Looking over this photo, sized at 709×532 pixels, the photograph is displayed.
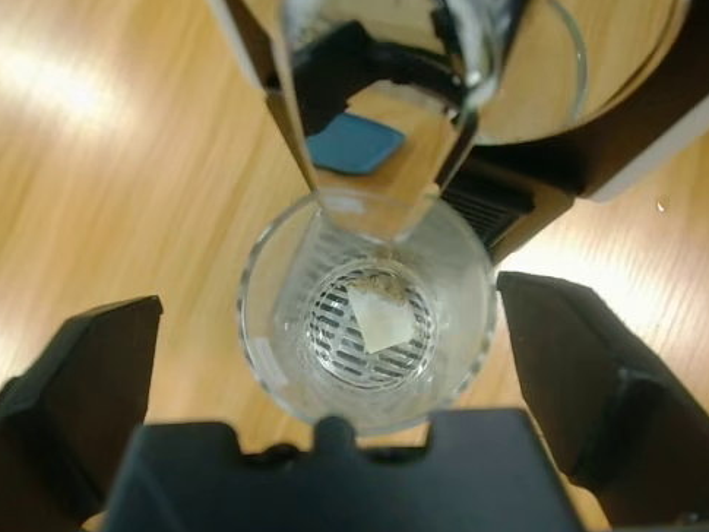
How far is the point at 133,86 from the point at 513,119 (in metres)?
0.255

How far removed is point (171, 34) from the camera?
272mm

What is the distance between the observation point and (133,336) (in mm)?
101

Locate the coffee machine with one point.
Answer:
(613,110)

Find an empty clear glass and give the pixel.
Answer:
[364,332]

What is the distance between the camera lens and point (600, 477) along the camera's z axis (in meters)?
0.082

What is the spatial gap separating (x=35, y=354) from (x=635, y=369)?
27.9cm

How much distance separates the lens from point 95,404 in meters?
0.082

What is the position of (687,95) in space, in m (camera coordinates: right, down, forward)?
(0.053, -0.027, 0.076)

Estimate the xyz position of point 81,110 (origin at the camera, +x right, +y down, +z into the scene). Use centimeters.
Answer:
(-16.3, -9.2, 26.5)

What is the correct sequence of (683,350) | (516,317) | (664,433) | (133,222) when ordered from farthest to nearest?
1. (133,222)
2. (683,350)
3. (516,317)
4. (664,433)

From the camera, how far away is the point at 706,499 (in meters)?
0.061

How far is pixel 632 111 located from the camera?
85 mm

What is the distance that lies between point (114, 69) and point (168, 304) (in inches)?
5.81

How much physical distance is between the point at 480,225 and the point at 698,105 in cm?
6.8

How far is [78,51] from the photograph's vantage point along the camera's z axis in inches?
10.78

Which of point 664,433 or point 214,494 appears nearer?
point 214,494

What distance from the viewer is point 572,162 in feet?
0.339

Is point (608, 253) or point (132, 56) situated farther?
point (132, 56)
